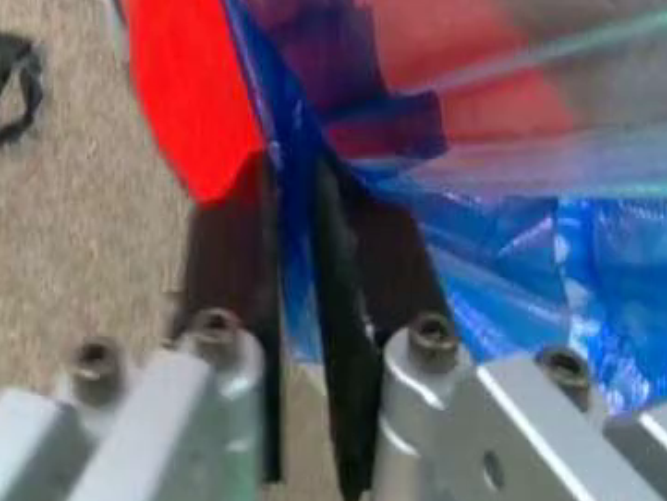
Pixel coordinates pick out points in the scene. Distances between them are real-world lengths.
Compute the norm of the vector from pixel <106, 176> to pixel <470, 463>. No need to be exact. 13 inches
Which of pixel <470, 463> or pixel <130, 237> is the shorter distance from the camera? Pixel <470, 463>
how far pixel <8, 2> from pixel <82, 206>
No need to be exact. 4 inches
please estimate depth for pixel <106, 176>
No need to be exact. 14 inches
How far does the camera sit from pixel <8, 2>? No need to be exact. 14 inches
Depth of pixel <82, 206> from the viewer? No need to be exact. 14 inches
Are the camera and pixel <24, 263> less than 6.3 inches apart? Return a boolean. False
